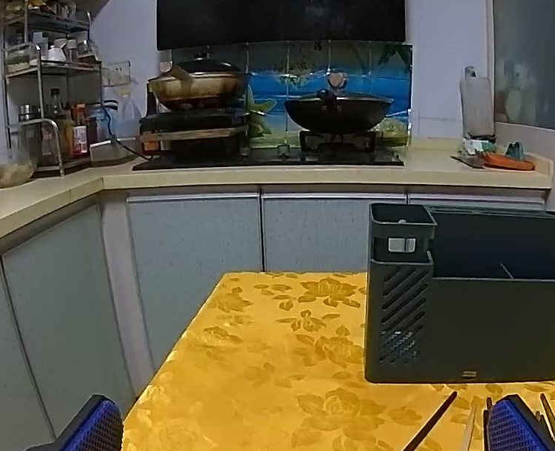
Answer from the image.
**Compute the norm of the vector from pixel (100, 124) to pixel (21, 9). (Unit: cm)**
52.2 centimeters

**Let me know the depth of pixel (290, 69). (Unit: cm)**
158.2 centimeters

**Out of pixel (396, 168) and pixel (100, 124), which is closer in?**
pixel (396, 168)

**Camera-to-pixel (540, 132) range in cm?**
110.4 centimeters

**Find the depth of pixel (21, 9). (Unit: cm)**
114.5 centimeters

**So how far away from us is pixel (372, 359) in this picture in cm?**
41.7 centimeters

